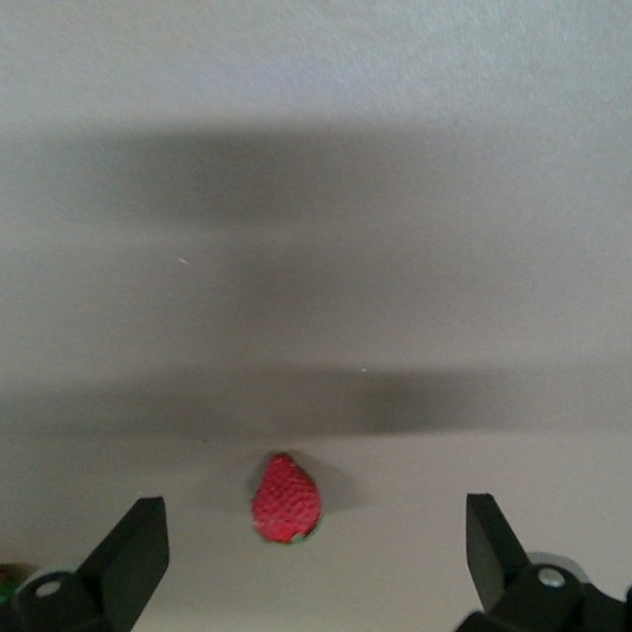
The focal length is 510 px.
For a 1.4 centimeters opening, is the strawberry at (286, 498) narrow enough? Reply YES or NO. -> NO.
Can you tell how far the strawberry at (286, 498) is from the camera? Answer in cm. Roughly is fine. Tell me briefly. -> Along the camera's viewing axis, the strawberry at (286, 498) is 22 centimeters out.
